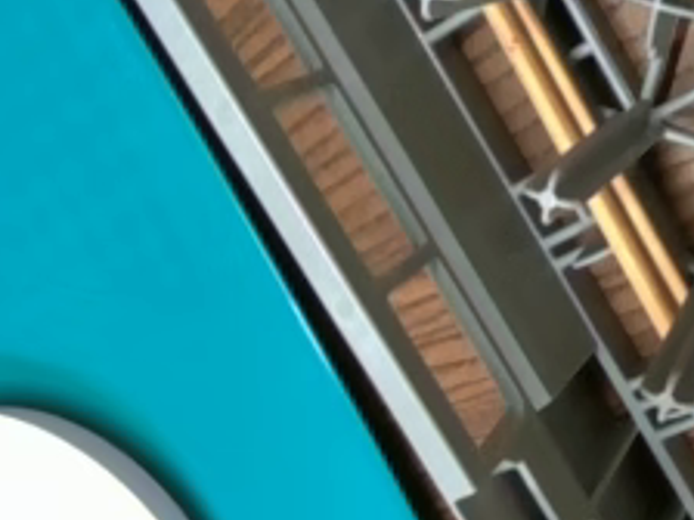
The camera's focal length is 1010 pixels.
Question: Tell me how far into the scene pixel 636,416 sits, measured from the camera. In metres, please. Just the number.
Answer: 0.306

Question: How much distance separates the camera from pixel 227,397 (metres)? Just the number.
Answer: 0.414

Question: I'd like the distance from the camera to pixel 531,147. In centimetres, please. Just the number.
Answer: 30.9

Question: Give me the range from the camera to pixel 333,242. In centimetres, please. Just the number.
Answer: 24.2

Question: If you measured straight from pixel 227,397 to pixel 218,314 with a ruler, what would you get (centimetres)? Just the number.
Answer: 3.6

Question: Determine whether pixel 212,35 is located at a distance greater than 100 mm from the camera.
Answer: yep

